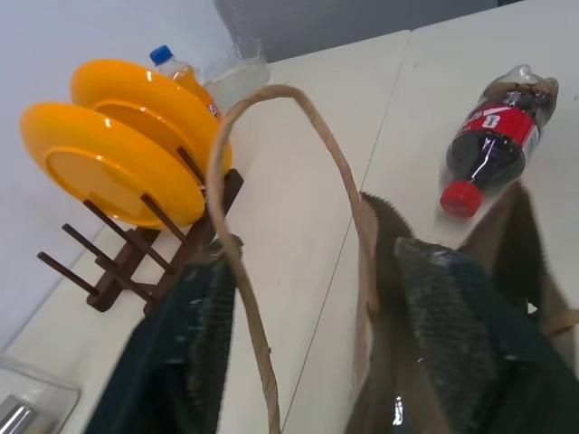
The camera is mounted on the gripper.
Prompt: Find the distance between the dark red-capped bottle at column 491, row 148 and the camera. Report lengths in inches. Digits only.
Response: 11.0

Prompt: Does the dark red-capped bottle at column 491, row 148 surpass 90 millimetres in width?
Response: No.

